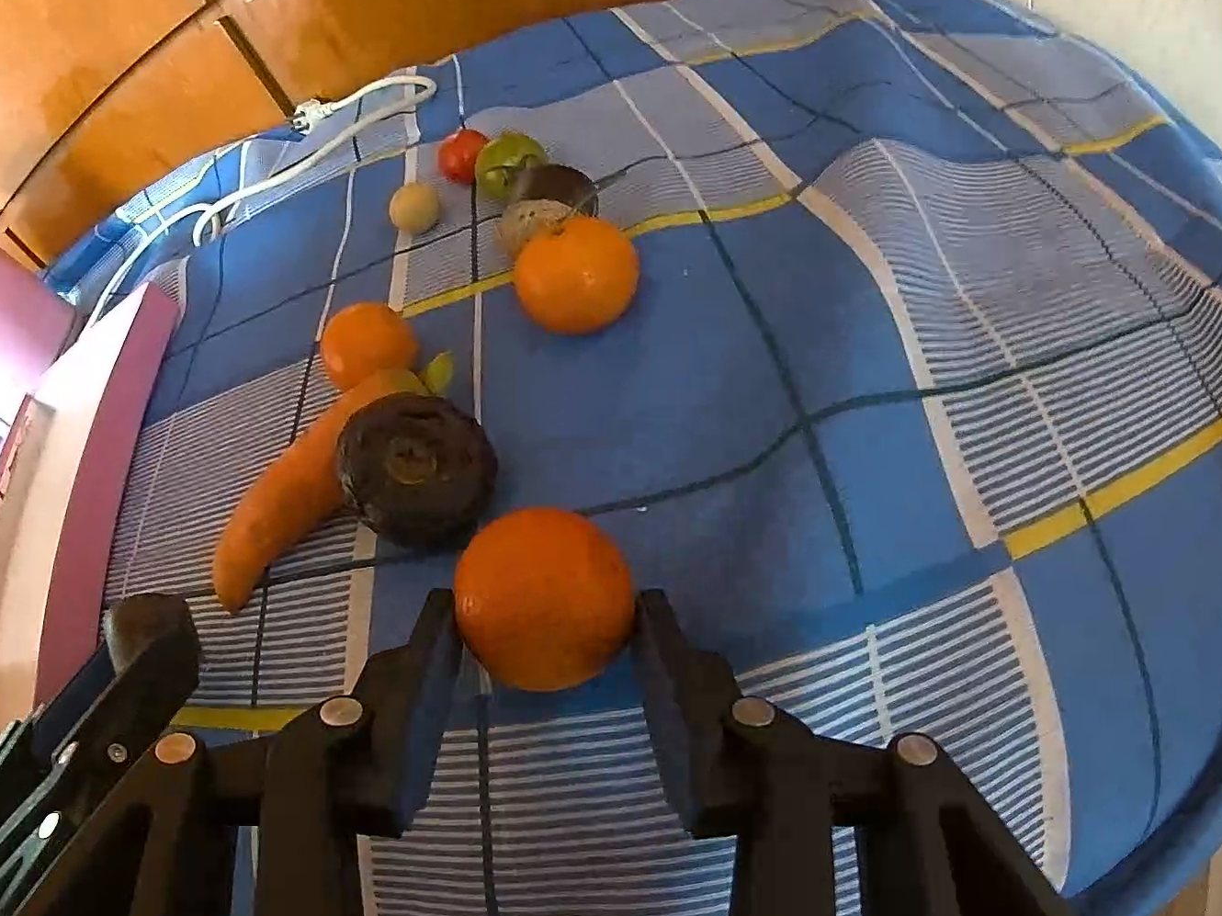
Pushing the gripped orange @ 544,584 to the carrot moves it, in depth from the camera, farther
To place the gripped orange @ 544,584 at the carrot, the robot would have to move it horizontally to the left in the image.
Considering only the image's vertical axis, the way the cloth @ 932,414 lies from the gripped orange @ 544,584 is up.
